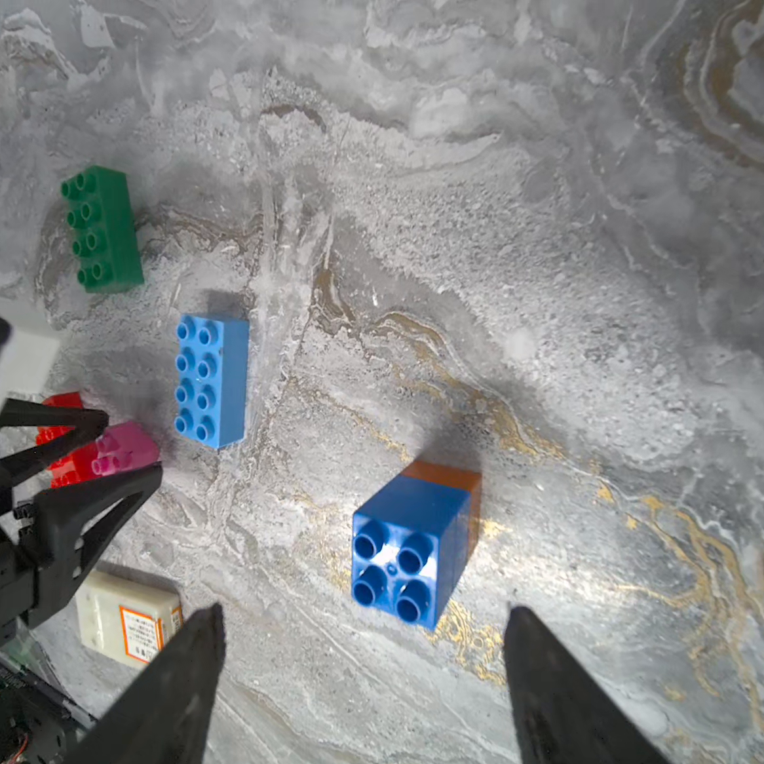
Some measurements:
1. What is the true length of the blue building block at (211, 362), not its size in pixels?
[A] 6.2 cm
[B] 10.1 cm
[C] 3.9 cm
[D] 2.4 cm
A
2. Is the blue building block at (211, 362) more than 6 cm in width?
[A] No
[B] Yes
A
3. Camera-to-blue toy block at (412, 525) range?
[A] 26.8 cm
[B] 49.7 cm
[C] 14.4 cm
C
